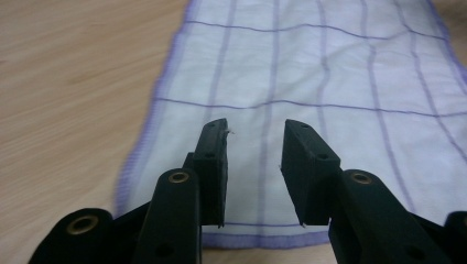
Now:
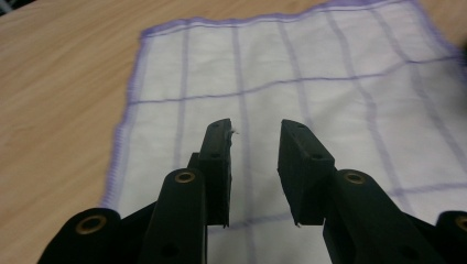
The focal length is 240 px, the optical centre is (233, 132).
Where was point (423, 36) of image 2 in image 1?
[427, 20]
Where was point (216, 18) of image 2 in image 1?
out of view
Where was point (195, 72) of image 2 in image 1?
[238, 11]
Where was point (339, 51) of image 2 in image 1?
[357, 18]
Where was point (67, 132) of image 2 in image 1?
[132, 33]
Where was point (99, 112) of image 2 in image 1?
[158, 24]
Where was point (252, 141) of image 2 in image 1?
[278, 63]
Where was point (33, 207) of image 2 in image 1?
[105, 75]
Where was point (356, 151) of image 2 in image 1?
[356, 82]
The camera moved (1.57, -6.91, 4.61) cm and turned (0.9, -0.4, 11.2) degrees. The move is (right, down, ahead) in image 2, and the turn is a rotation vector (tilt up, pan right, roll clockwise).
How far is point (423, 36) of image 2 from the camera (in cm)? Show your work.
Same point in image 1: (427, 20)
Lens distortion: small
With the camera's turn undone = (427, 20) rotated by (-0.9, 0.4, -11.2) degrees = (403, -12)
Disparity in y = -12 - 36 = -48 px
Pixels from centre = -12 - 132 = -144 px
Depth = (focal length · move down - pixels from centre · move ahead) / disparity = (240 · (-6.91) - (-144) · 4.61) / (-48) = (-1658.4 - (-663.84)) / (-48) = -994.56 / (-48) = 20.7 cm
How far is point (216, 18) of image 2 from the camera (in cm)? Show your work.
Same point in image 1: out of view, so can't triangulate
Estimated depth ≈ 24.1 cm
